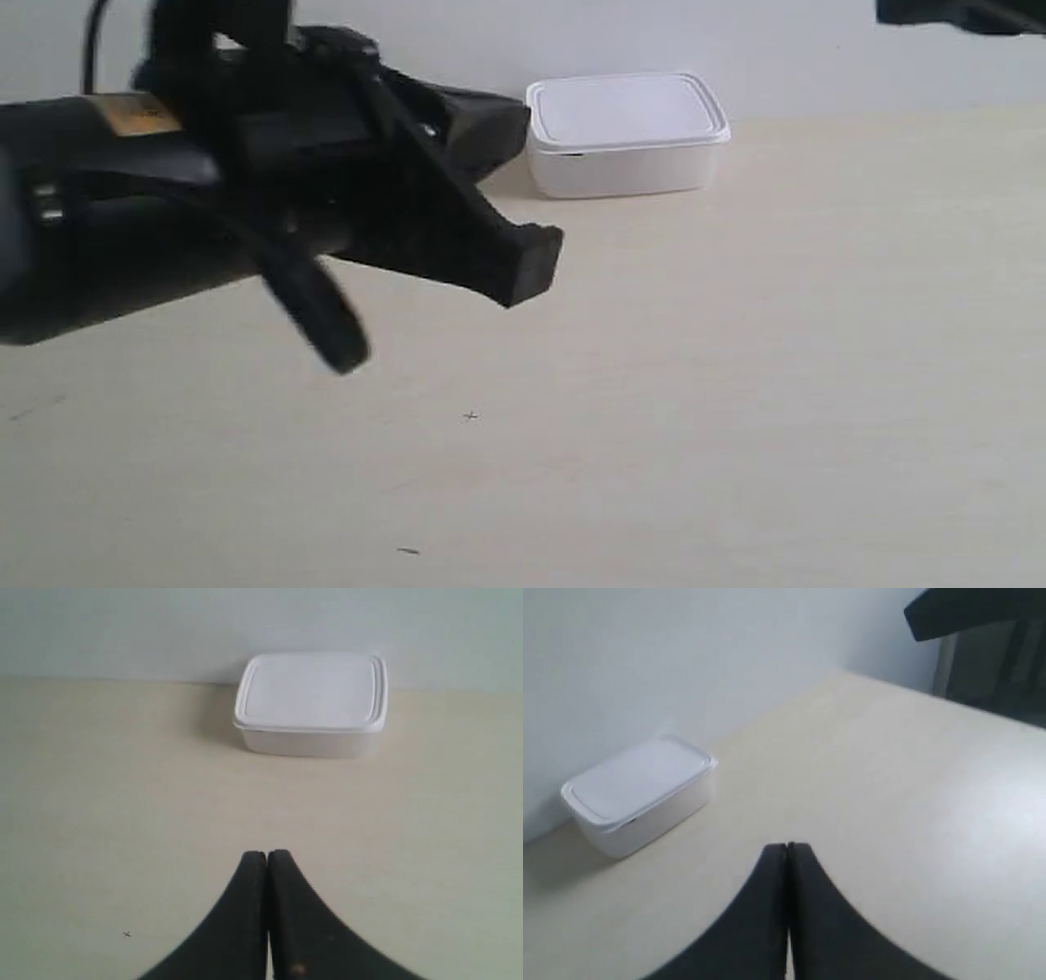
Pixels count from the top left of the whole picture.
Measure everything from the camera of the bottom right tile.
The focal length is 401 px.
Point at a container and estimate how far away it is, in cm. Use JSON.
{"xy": [638, 793], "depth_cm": 52.1}
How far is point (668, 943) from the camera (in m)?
0.42
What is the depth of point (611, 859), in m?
0.52
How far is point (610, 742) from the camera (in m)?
0.57
